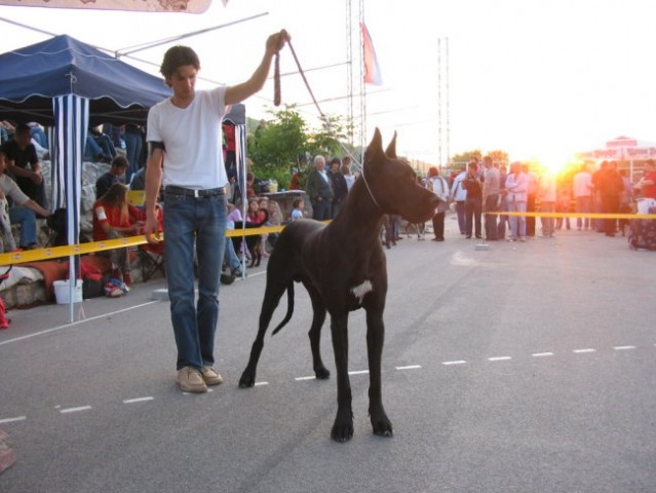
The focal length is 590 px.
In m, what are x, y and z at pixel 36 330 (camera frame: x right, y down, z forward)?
(-3.02, 0.87, 6.16)

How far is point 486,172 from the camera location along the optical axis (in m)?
15.8

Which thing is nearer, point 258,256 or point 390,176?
point 390,176

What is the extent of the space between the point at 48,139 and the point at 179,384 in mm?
8400

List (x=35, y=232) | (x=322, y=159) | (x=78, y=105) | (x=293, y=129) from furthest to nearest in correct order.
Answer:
(x=293, y=129) > (x=322, y=159) > (x=35, y=232) > (x=78, y=105)

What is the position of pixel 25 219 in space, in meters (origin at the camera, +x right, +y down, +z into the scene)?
(-4.21, -0.38, 8.27)

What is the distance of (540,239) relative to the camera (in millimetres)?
15609

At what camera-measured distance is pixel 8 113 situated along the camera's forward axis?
943 cm

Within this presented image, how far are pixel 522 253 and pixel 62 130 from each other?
30.3 feet

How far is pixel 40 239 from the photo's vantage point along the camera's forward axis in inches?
364

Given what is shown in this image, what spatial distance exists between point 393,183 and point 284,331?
282 cm

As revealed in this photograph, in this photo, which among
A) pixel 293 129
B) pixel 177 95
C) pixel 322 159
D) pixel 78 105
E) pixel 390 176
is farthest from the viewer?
pixel 293 129

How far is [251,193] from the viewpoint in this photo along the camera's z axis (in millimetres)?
12375

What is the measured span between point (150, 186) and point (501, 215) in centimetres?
1302

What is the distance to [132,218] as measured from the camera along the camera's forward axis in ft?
29.3

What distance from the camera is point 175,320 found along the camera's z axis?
4020mm

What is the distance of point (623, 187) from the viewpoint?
1703 cm

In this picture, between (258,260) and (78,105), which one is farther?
(258,260)

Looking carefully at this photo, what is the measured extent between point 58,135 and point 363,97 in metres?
18.0

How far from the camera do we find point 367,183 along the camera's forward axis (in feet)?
10.8

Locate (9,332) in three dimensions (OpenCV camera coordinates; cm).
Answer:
(-327, 88, 610)

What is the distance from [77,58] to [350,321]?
4649 millimetres

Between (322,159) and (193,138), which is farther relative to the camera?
(322,159)
